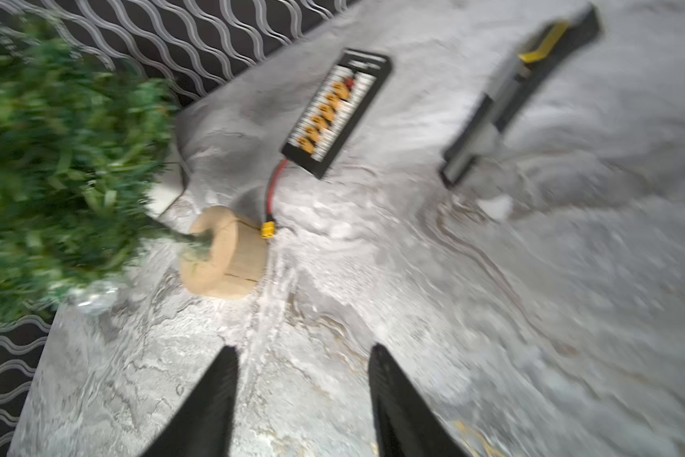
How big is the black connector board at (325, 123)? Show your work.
True size ~ 14.3 cm
Opposite edges: (299, 165), (372, 53)
Size in the image = sqrt((372 - 299)**2 + (165 - 53)**2) = 134 px
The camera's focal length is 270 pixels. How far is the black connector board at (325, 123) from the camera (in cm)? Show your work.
Distance = focal length * true size / size in the image = 270 * 14.3 / 134 = 28.8 cm
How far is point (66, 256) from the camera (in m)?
0.174
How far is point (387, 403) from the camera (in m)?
0.080
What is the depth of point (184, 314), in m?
0.361
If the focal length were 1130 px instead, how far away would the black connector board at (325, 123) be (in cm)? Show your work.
Distance = focal length * true size / size in the image = 1130 * 14.3 / 134 = 120.6 cm
